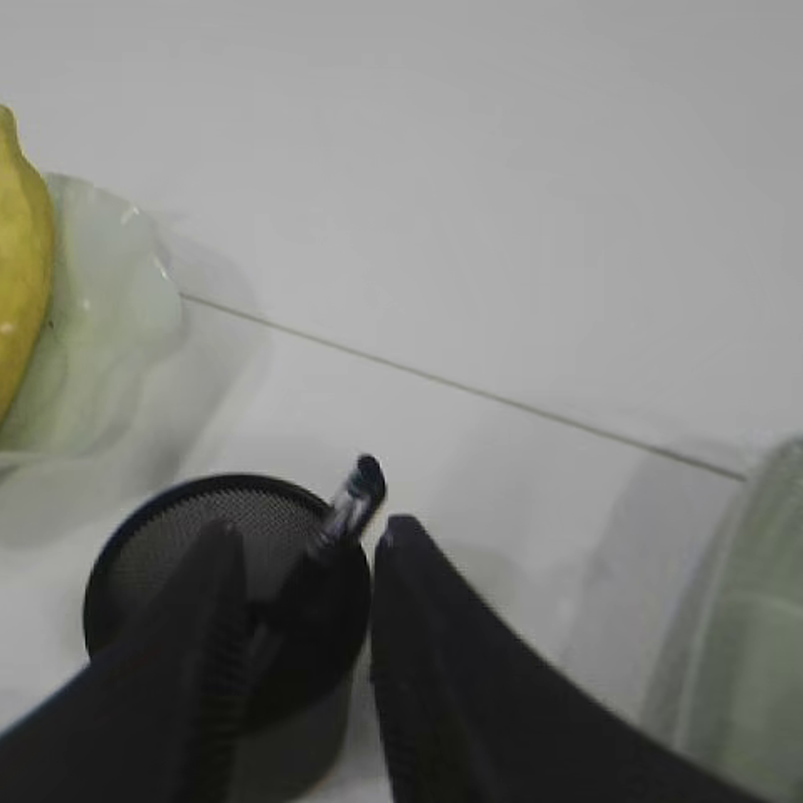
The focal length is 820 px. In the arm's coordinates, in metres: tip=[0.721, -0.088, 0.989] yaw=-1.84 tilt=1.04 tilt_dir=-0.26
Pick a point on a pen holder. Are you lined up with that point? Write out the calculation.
Pen holder: at (298, 703)
Going straight down, the gripper lands at: (301, 727)
Offset right in the picture ≈ -0.001 m
Offset up in the picture ≈ 0.005 m
Picture right, in the arm's axes = (cos(yaw), sin(yaw)) = (cos(-1.84), sin(-1.84)) = (-0.266, -0.964)
Picture up, in the arm's axes = (-sin(yaw), cos(yaw)) = (0.964, -0.266)
Move = offset right × picture right + offset up × picture up = -0.001 × (-0.266, -0.964) + 0.005 × (0.964, -0.266) = (0.005, 0.000) m
Target = tip + move = (0.721, -0.088) + (0.005, 0.000) = (0.726, -0.088) m
Distance to move = √(0.005² + 0.000²) = 0.005 m
Lined up (within 0.02 m)? 0.005 < 0.02, so yes
